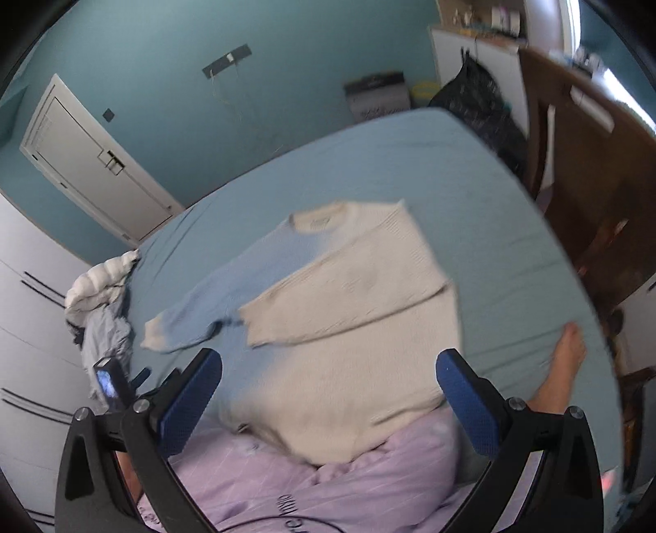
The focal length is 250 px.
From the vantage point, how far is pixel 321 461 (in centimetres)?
30.7

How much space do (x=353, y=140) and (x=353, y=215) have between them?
0.343 m

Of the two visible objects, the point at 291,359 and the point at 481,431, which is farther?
the point at 291,359

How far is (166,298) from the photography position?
0.609 m

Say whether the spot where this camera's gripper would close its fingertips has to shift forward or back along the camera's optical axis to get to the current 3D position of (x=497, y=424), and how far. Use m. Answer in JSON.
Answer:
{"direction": "back", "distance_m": 0.070}

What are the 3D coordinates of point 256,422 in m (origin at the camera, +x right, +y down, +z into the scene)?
(-0.125, 0.241, 0.366)

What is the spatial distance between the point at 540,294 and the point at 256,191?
2.492ft

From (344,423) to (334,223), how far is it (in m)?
0.386

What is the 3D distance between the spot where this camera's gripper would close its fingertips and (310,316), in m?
0.306

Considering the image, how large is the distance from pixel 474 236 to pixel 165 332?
736 millimetres

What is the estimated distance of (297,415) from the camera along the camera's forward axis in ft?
1.172

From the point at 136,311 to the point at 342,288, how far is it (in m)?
0.684

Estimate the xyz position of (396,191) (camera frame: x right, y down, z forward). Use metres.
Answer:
(0.150, -0.199, 0.530)

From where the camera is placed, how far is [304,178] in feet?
2.161

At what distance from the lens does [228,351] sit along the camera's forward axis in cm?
46.0

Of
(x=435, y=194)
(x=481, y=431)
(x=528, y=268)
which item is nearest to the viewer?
(x=481, y=431)

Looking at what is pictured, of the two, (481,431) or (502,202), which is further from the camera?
(502,202)

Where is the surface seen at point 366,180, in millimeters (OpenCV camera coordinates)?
(90, -244, 579)

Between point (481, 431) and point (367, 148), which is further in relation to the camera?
point (367, 148)

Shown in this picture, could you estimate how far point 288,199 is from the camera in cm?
63.3

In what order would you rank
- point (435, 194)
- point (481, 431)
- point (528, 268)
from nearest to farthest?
point (481, 431) → point (528, 268) → point (435, 194)

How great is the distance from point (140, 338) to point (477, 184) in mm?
979

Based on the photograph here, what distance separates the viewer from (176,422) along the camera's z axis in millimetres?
66

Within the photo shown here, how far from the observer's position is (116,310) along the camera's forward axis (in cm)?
63.6

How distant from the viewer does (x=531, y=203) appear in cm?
40.7

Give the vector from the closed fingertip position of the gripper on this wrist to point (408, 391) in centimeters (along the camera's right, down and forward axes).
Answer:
(11.3, 12.6, 20.1)

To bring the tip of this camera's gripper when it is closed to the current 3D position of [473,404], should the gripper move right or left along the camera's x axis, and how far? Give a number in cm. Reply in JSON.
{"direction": "right", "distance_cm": 5.4}
